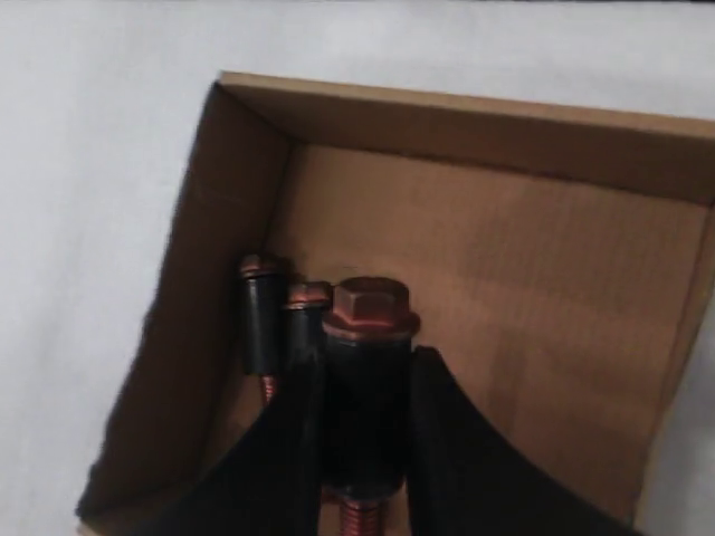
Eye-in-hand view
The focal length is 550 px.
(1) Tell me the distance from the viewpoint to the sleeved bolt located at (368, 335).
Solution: 0.100 m.
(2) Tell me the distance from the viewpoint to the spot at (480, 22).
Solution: 0.187 m.
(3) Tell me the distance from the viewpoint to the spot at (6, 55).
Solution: 0.283 m.
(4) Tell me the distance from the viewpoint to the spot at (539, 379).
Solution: 0.165 m.
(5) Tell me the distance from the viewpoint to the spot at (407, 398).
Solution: 0.106 m.
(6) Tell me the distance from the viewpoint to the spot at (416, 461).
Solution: 0.097 m.
